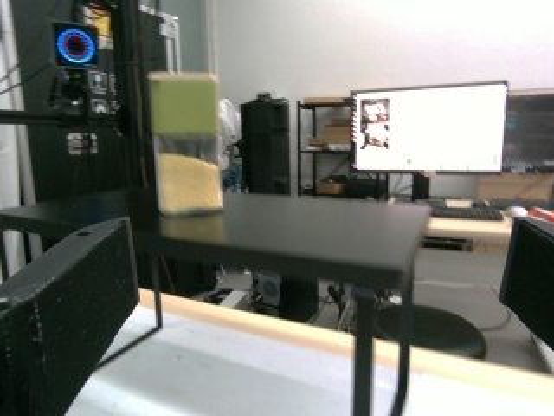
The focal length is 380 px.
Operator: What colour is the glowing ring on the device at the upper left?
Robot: Blue, with a reddish centre.
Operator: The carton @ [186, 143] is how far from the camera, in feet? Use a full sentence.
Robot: The depth at the carton @ [186, 143] is 1.1 ft.
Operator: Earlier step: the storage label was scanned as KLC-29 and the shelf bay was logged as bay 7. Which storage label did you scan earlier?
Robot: The storage label I scanned was KLC-29.
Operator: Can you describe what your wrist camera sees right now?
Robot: A dark table stands in front of me, with a clear container of pale yellowish contents near its left side. Behind it is a cluttered workspace with a lit monitor, a keyboard on a desk and a shelving unit. Black gripper fingers show at both sides of the view.
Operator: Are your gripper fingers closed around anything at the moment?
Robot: No, they're empty.
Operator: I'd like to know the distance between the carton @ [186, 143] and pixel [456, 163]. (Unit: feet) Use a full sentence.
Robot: As the crow flies, the carton @ [186, 143] to pixel [456, 163] is 4.7 ft.
